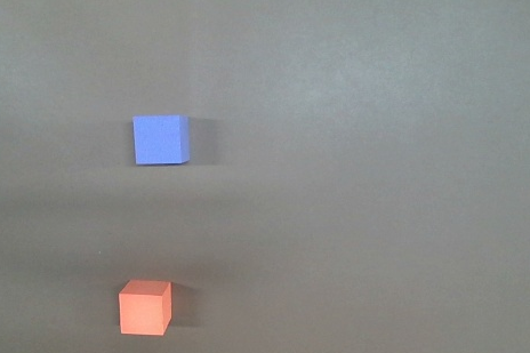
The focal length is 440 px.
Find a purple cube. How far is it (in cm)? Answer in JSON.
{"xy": [160, 141], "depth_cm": 55.8}
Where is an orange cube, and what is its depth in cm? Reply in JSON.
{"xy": [143, 307], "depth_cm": 61.6}
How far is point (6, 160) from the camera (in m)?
0.639
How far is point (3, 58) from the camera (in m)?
0.605
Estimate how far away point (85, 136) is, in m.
0.622
